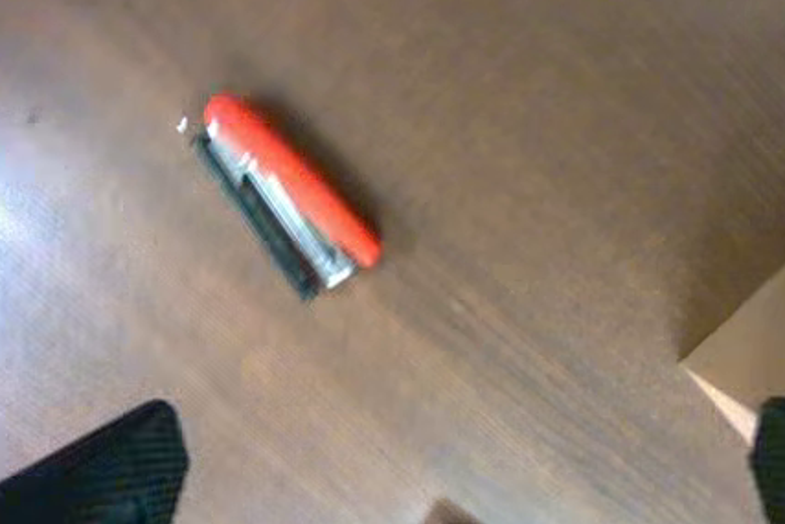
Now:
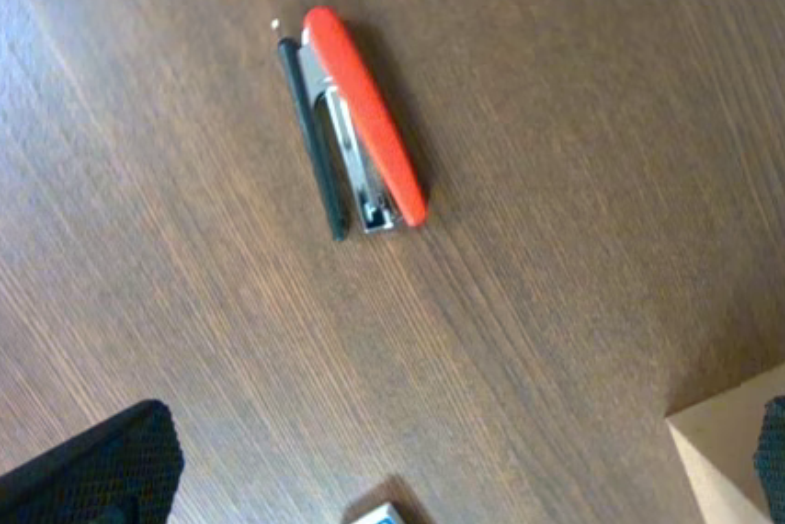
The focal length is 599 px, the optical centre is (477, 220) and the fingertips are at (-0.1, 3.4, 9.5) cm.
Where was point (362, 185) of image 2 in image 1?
[312, 243]
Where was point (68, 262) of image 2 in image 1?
[78, 400]
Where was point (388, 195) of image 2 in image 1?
[340, 244]
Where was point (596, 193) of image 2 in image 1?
[536, 174]
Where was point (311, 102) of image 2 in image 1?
[237, 184]
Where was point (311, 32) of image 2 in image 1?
[217, 120]
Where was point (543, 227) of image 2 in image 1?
[496, 223]
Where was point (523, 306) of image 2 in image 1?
[504, 303]
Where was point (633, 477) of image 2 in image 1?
[668, 429]
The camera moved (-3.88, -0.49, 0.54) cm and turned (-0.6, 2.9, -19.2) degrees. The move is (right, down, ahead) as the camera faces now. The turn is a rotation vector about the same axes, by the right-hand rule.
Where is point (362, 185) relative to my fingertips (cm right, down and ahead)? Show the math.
Same point in image 1: (312, 243)
Lens distortion: small
Corrected for the turn = (312, 243) rotated by (0.6, -2.9, 19.2) degrees = (282, 176)
Shift in x = 282 − 362 = -80 px
Pixels from centre = 282 − 477 = -195 px
Depth = (focal length × move right − pixels from centre × move ahead) ÷ shift = (599 × (-3.88) − (-195) × 0.54) ÷ (-80) = (-2324.12 − (-105.3)) ÷ (-80) = -2218.82 ÷ (-80) = 27.7 cm
Right of the camera = (x − centre x) × depth ÷ focal length = (362 − 477) × 27.7 ÷ 599 = -5.3 cm
Down from the camera = (y − centre y) × depth ÷ focal length = (185 − 220) × 27.7 ÷ 599 = -1.6 cm
From the fingertips = (right, down, depth) − fingertips = (-5.3, -1.6, 27.7) − (-0.1, 3.4, 9.5) = (-5.2, -5.0, 18.2) cm
Is that point where the fingertips would close? no
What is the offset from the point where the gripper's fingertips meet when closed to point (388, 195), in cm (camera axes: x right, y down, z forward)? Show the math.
Same point in image 1: (340, 244)
Lens distortion: small
Corrected for the turn = (340, 244) rotated by (0.6, -2.9, 19.2) degrees = (309, 186)
Shift in x = 309 − 388 = -79 px
Pixels from centre = 309 − 477 = -168 px
Depth = (focal length × move right − pixels from centre × move ahead) ÷ shift = (599 × (-3.88) − (-168) × 0.54) ÷ (-79) = (-2324.12 − (-90.72)) ÷ (-79) = -2233.4 ÷ (-79) = 28.3 cm
Right of the camera = (x − centre x) × depth ÷ focal length = (388 − 477) × 28.3 ÷ 599 = -4.2 cm
Down from the camera = (y − centre y) × depth ÷ focal length = (195 − 220) × 28.3 ÷ 599 = -1.2 cm
From the fingertips = (right, down, depth) − fingertips = (-4.2, -1.2, 28.3) − (-0.1, 3.4, 9.5) = (-4.1, -4.6, 18.8) cm
Is that point where the fingertips would close? no
